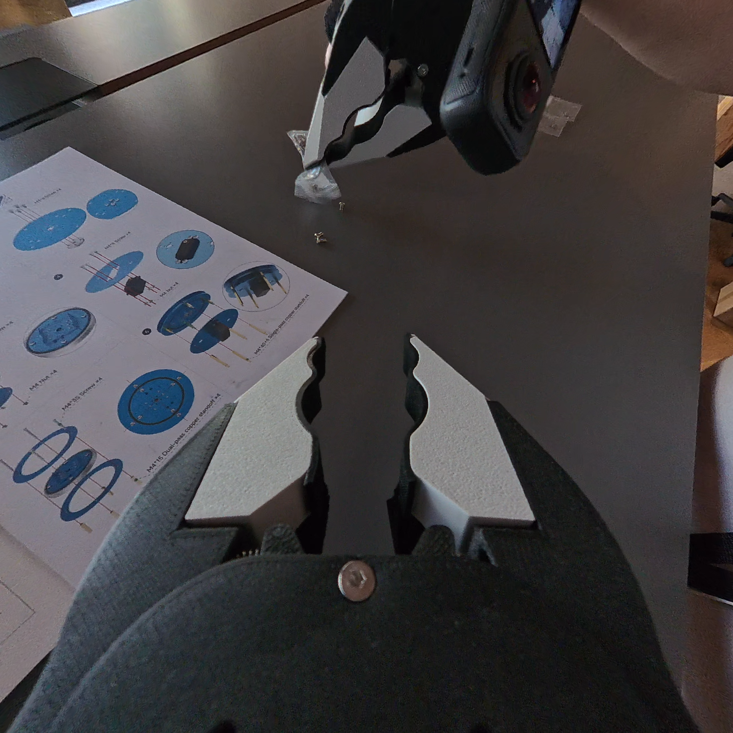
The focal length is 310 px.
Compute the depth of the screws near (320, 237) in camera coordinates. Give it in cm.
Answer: 24.7 centimeters
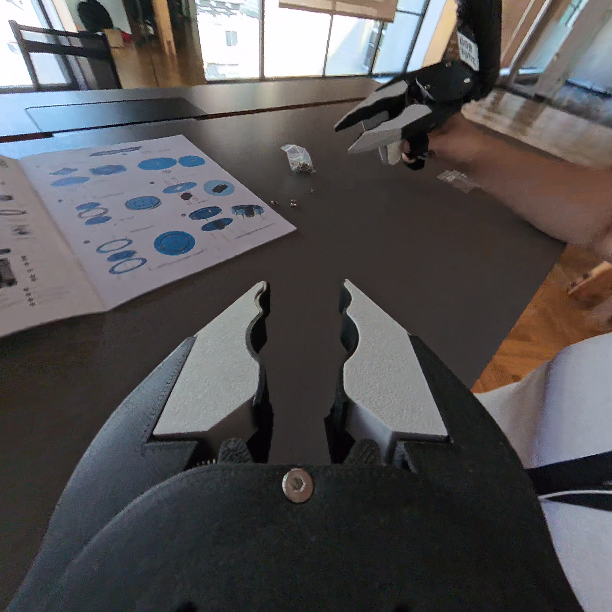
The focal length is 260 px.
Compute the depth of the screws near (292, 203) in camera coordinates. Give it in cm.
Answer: 34.4 centimeters
